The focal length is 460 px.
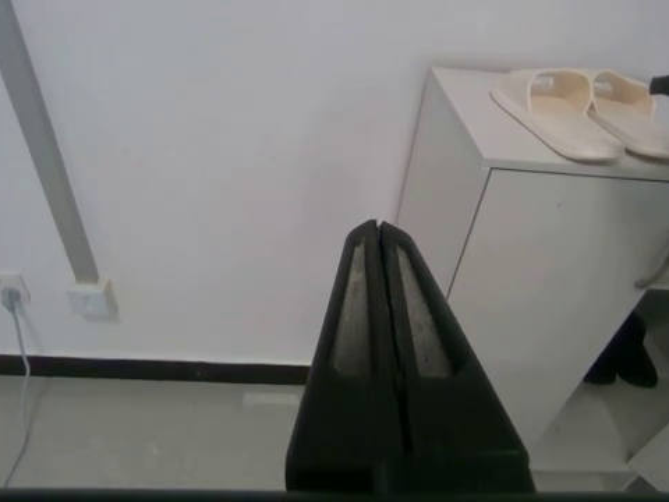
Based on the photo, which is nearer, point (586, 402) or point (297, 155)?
point (297, 155)

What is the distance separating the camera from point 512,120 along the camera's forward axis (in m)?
0.468

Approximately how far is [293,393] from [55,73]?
73.0cm

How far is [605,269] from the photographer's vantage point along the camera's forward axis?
18.87 inches

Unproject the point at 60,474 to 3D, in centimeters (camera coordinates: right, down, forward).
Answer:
(-51.9, 42.5, 85.9)

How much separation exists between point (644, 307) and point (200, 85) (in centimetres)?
84.8

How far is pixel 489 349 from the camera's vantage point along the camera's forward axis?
0.554 m

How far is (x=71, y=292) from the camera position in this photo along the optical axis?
812 mm

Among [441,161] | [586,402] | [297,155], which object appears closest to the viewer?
[441,161]

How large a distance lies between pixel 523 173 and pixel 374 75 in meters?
0.299

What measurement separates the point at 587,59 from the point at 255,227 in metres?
0.546

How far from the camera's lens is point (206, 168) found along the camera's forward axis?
694mm

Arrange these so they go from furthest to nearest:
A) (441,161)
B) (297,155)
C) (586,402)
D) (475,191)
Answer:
(586,402) → (297,155) → (441,161) → (475,191)

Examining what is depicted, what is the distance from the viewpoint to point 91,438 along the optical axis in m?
0.913

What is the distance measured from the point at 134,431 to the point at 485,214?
85.2 centimetres

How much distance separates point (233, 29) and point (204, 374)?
2.321ft

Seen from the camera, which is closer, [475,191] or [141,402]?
[475,191]

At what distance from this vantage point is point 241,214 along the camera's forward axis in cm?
74.8

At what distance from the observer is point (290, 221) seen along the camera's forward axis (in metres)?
0.758

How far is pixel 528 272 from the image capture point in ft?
1.551

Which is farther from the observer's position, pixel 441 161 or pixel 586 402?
pixel 586 402

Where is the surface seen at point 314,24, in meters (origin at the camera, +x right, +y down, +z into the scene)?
(-0.025, -0.285, 0.576)

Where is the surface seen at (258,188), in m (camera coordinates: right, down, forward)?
(-0.119, -0.097, 0.719)
